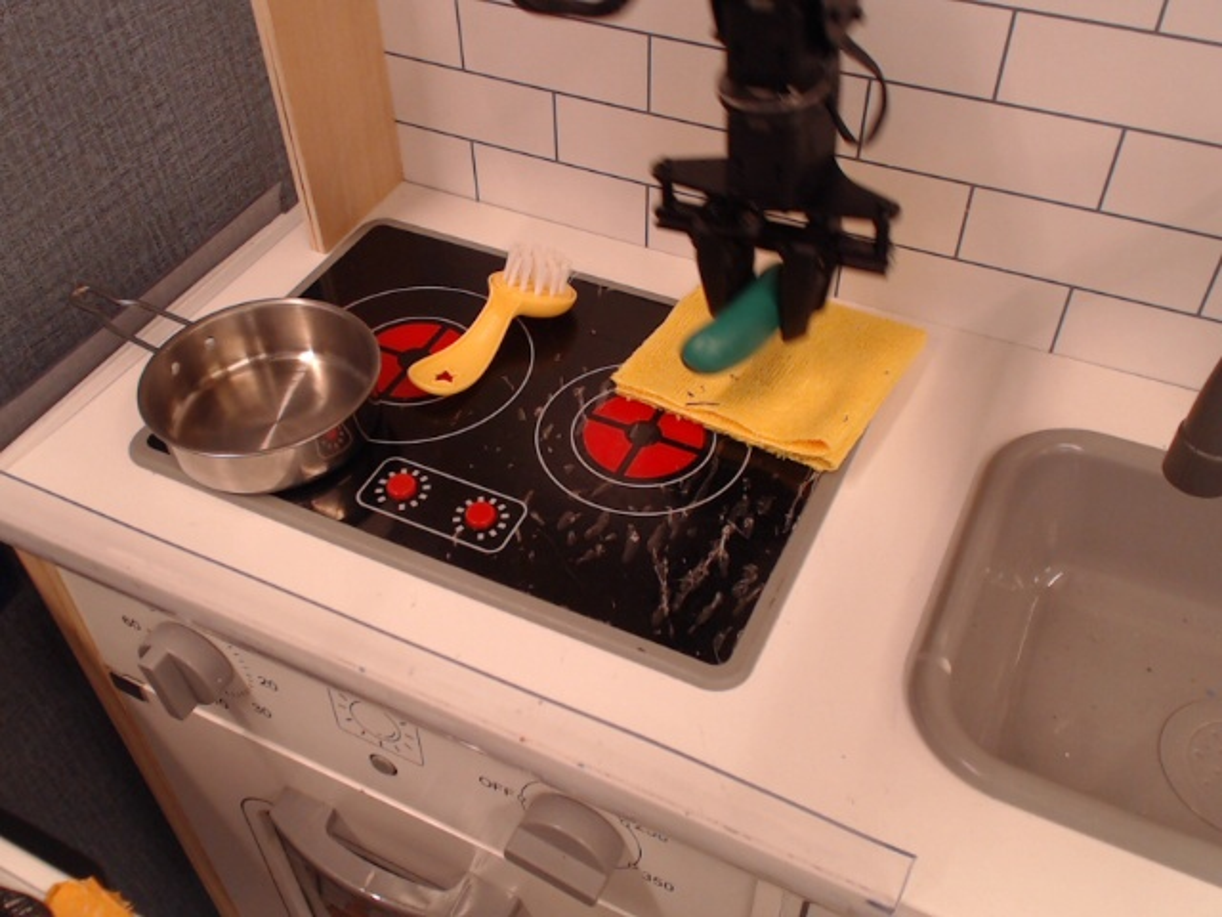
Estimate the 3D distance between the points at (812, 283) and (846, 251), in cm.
1.8
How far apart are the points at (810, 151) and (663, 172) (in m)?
0.061
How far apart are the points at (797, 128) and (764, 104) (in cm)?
1.8
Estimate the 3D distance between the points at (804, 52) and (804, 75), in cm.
0.9
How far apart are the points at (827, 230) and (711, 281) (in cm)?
5.8
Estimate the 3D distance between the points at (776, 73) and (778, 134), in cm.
2.4
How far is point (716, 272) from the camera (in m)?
0.484
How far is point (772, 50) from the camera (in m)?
0.407
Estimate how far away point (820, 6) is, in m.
0.392
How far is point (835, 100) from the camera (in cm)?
45.5
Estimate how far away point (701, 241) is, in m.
0.477
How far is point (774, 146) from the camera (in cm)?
43.3
